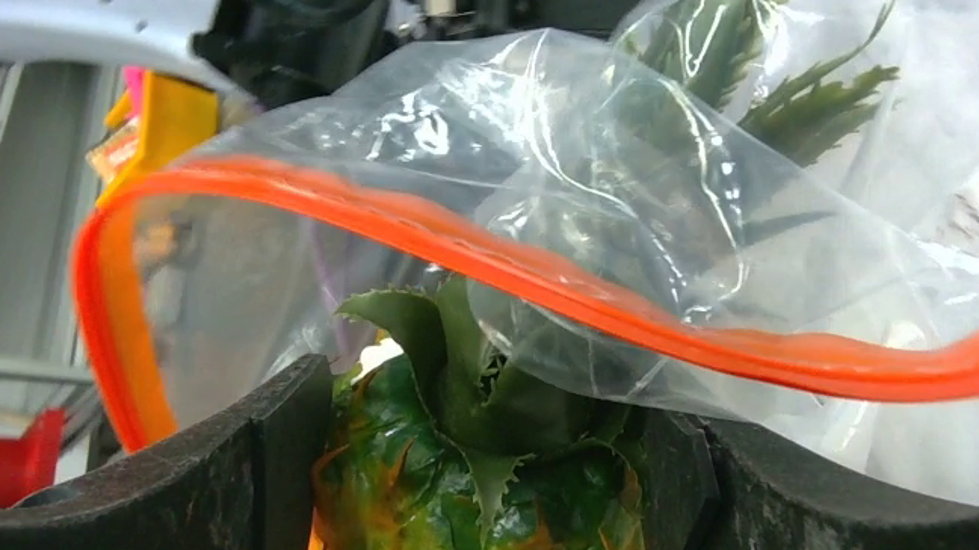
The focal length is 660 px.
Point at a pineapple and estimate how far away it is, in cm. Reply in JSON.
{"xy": [481, 491], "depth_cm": 11.4}
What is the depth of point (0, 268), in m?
2.00
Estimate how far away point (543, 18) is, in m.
0.20
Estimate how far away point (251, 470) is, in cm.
9.6
